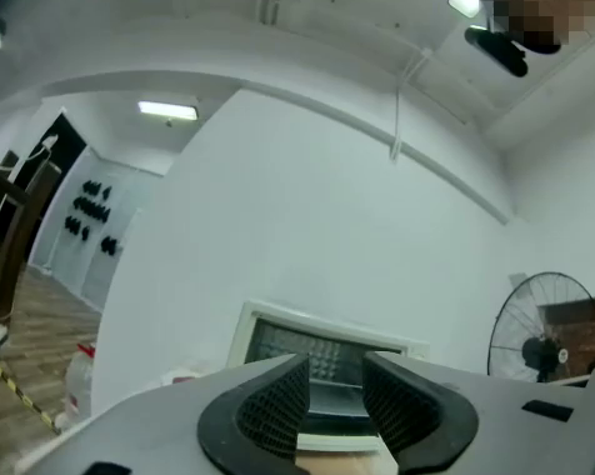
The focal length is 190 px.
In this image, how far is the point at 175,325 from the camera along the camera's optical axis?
1.930 feet

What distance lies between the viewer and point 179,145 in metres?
2.68

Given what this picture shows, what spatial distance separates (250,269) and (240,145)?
589 mm

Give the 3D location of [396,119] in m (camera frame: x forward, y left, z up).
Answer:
(1.100, -0.638, 0.837)

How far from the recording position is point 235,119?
0.94 m

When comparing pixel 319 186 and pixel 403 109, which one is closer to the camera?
pixel 319 186

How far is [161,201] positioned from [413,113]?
1.71 m

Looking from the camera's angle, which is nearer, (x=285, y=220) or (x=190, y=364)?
(x=190, y=364)

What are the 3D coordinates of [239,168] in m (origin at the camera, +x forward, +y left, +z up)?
(0.833, 0.259, 0.306)

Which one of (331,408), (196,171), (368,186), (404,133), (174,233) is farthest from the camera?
(404,133)

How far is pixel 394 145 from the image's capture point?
1.01 metres

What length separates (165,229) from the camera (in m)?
0.70

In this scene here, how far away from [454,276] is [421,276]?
0.26 m

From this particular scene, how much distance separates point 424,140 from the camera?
108.4 cm

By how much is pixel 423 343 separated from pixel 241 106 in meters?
1.31

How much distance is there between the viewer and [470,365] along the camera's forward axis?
631 millimetres

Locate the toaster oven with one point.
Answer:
[265,341]

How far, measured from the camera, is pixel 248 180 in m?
0.82
